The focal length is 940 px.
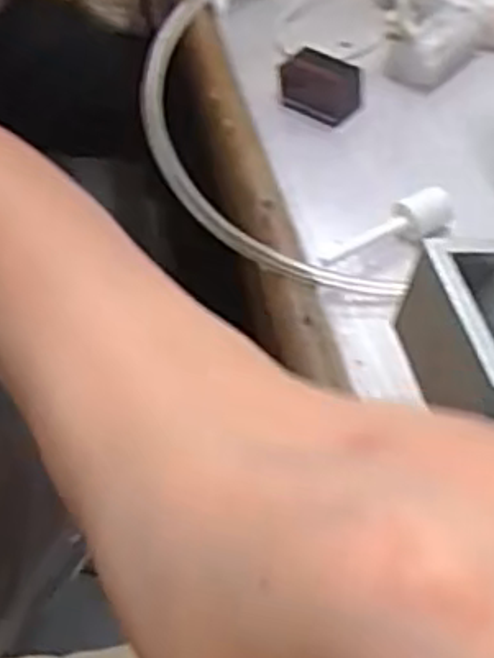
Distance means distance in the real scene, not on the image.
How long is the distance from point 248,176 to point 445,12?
14.5 cm

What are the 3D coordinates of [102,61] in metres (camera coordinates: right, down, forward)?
(-0.146, -0.276, 0.994)

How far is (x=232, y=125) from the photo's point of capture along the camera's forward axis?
0.474m

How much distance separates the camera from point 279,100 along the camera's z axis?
50.0 centimetres

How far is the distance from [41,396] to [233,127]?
0.312m

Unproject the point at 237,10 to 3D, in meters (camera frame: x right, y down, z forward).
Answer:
(-0.005, -0.187, 0.560)

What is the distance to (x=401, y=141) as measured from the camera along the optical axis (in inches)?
18.50

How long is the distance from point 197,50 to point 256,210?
0.121 metres

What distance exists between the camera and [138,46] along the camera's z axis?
3.195ft

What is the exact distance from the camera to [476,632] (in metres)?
0.113

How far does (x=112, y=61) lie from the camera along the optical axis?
98.9cm

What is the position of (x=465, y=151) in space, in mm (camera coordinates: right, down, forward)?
(107, -87, 453)

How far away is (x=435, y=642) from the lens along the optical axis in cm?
11.3

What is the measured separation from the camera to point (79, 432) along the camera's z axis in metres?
0.172

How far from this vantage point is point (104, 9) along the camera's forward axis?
967 mm
